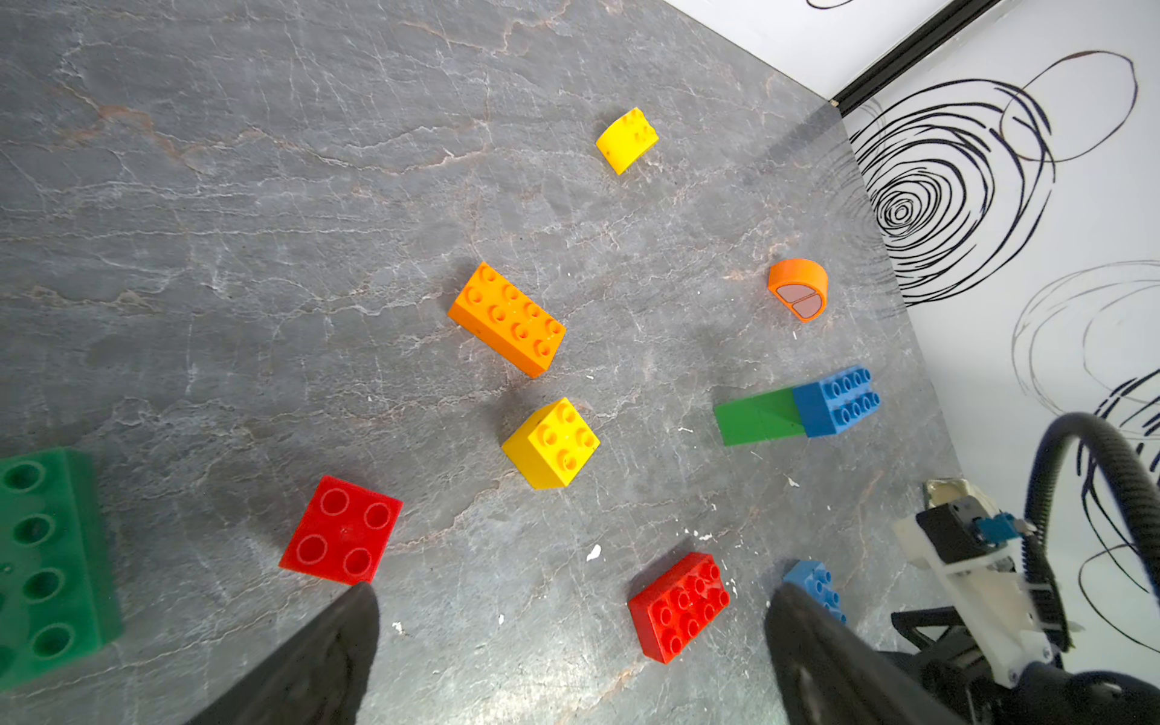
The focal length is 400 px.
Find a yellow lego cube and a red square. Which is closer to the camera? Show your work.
Yellow lego cube: at (553, 444), depth ≈ 20.4 cm
Red square: at (340, 539), depth ≈ 14.9 cm
Depths: 14.9 < 20.4
Answer: red square
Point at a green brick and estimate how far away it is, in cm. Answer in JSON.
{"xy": [755, 418], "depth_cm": 30.4}
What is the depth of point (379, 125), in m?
0.24
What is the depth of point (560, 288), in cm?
28.3
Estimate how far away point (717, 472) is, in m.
0.32
